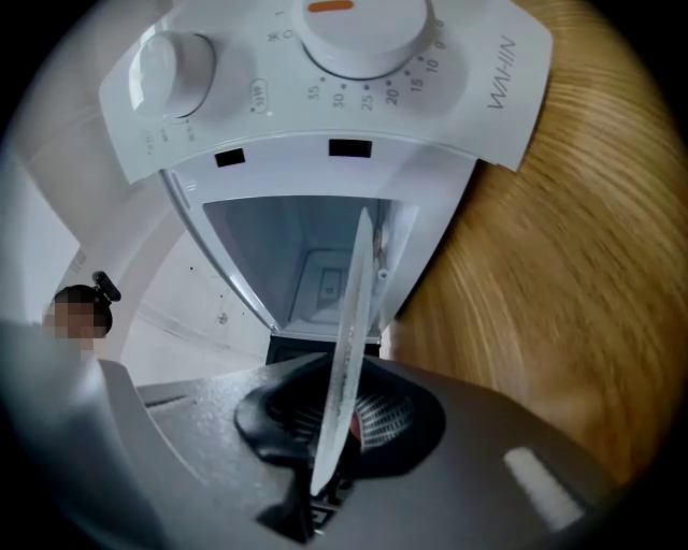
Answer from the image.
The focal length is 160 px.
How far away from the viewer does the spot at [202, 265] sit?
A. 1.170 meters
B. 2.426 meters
B
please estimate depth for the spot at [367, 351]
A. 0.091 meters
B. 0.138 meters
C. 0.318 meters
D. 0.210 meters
C
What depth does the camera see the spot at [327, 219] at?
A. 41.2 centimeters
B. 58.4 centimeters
A
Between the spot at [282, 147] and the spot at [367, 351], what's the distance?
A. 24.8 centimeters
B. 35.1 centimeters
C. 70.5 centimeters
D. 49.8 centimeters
B
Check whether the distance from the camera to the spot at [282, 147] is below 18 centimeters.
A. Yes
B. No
A
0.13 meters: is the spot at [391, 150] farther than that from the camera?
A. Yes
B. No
B
